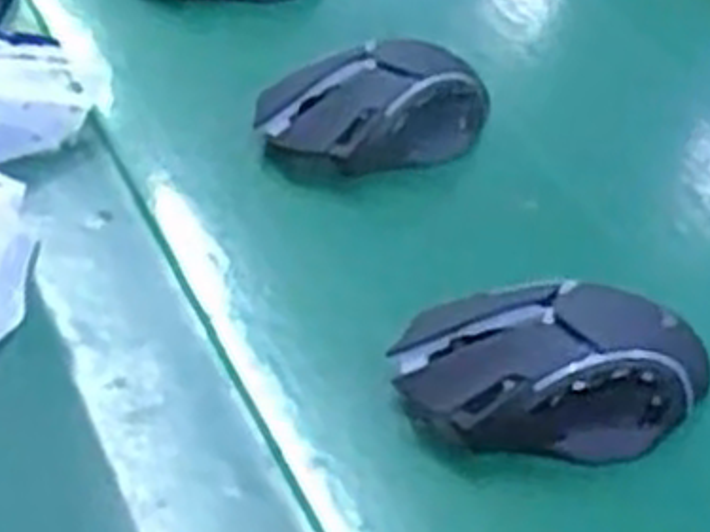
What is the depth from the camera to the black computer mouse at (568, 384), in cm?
51.1
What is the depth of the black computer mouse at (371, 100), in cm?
63.8
